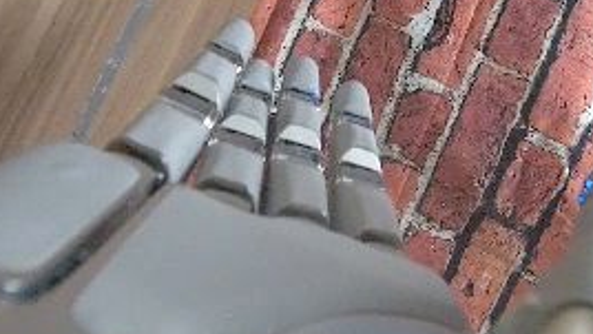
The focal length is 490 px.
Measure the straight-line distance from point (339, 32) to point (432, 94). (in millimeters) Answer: 129 millimeters.
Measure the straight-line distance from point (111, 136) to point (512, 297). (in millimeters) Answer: 476 millimeters.
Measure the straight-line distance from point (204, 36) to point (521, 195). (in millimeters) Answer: 375 millimeters.
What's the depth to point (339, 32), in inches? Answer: 22.4 inches.
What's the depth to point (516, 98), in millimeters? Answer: 518 millimeters.
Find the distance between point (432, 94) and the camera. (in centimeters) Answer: 54.1 centimeters.
